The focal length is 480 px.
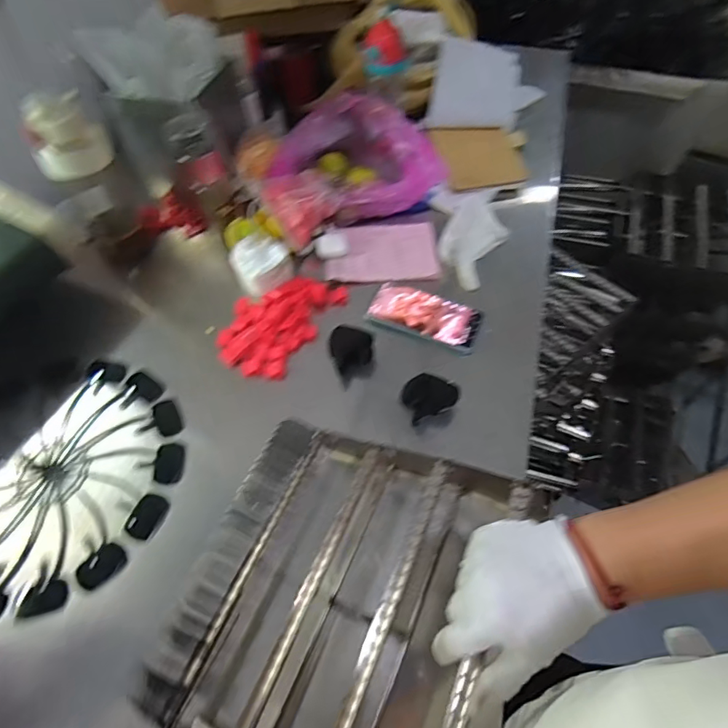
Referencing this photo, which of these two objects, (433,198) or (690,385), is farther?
(690,385)

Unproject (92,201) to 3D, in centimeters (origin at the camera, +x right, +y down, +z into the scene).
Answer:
(-48.0, -28.7, 85.1)

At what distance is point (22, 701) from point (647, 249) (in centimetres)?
133.5

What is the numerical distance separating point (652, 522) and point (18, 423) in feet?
2.482

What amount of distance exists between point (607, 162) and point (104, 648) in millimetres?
1472

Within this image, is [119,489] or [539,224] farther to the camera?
[539,224]

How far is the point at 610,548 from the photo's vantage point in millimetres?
350

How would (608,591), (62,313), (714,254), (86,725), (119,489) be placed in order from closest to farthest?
(608,591) → (86,725) → (119,489) → (62,313) → (714,254)

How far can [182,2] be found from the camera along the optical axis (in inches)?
33.84

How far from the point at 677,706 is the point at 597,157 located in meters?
1.375

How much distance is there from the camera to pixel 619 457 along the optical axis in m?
1.253

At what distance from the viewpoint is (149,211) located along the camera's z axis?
84.1 cm

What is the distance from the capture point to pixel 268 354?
67.7 centimetres

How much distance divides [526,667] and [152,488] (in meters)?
0.455

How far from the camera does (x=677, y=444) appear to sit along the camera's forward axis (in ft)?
4.389

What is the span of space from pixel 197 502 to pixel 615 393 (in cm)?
124.1

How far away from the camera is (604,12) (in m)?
1.236

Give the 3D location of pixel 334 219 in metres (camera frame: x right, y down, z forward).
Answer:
(-0.049, -0.242, 0.806)

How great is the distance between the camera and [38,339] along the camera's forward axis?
0.680 meters

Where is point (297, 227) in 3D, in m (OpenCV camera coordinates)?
(-0.107, -0.221, 0.781)

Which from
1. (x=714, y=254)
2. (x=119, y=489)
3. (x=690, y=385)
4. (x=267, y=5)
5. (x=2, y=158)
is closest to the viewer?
(x=119, y=489)

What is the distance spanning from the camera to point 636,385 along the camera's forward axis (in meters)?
1.399

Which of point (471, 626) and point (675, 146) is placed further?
point (675, 146)
